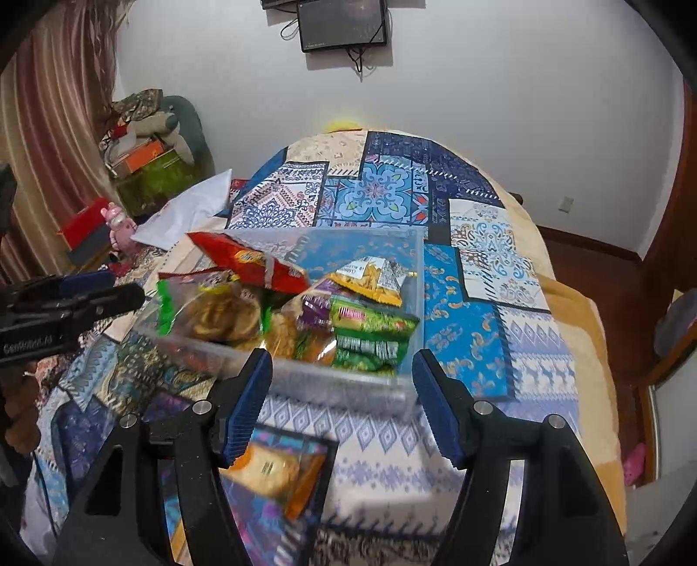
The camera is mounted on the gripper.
**Question:** Measure longest side of the green packet seen at (349, 315). (in mm)
**Answer:** 55 millimetres

